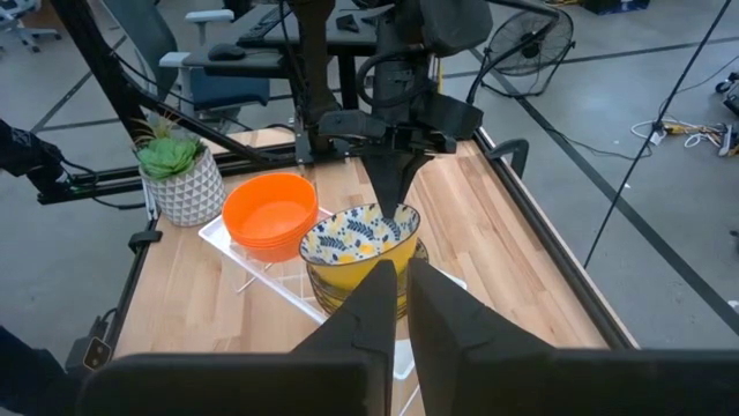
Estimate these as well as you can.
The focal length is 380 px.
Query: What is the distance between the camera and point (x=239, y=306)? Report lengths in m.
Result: It's roughly 0.61 m from the lens.
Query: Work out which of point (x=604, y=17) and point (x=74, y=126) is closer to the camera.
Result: Point (x=74, y=126), I think.
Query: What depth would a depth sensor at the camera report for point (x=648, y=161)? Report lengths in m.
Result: About 2.15 m from the camera.
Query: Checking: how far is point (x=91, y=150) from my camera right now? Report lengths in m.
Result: Depth: 2.56 m.
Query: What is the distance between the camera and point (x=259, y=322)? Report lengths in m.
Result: It's roughly 0.59 m from the lens.
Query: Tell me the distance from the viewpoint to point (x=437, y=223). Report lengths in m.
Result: Estimated at 0.72 m.
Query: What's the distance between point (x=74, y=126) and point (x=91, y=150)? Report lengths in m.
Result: The distance is about 0.47 m.
